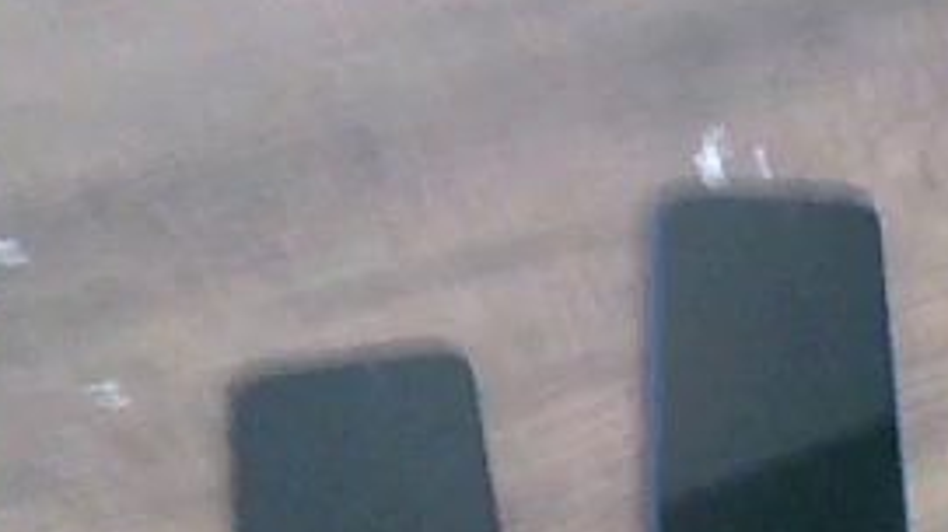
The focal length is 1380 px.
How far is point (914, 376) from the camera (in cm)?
41.1
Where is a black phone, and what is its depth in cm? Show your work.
Position in the image: (778, 474)
Endpoints: (652, 402), (897, 402)
Size in pixels = 897 - 652 = 245 px
Real size ≈ 7.1 cm
Distance from the camera = focal length * real size / size in pixels = 1380 * 7.1 / 245 = 40.0 cm
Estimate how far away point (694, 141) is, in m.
0.462
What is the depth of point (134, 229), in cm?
44.3
